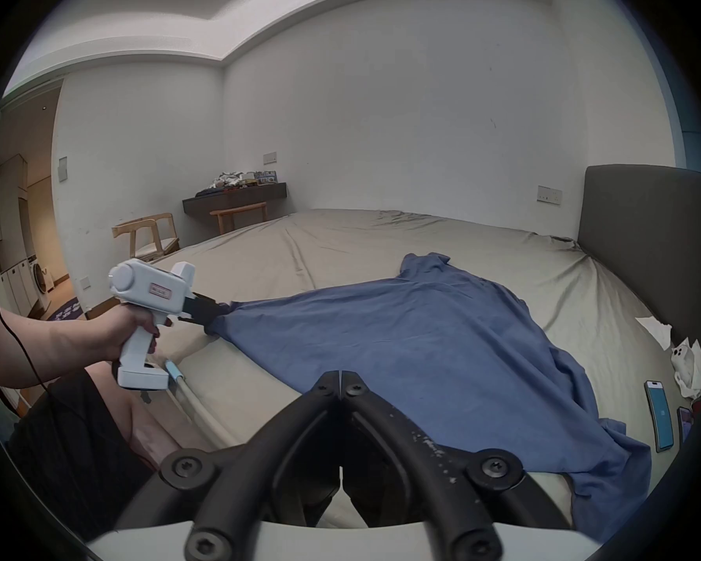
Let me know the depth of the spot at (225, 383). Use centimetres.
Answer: Close to 26.5 centimetres.
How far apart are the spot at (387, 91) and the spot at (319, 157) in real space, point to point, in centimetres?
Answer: 72.8 centimetres
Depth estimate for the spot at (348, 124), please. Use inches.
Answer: Maybe 52.9 inches.
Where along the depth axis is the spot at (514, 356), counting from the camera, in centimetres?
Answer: Around 27.2 centimetres.
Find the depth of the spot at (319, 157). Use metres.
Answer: About 1.559 metres from the camera.
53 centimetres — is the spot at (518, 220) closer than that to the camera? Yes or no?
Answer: no
